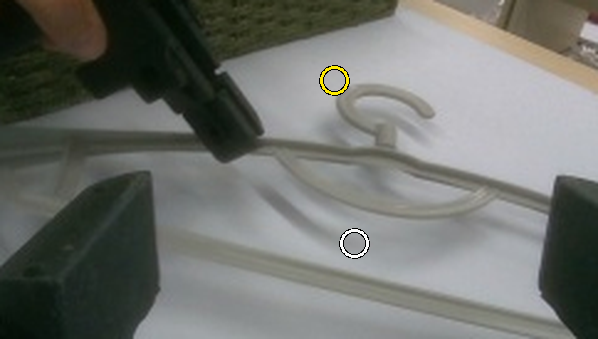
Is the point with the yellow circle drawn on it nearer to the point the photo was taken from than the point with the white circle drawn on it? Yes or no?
No.
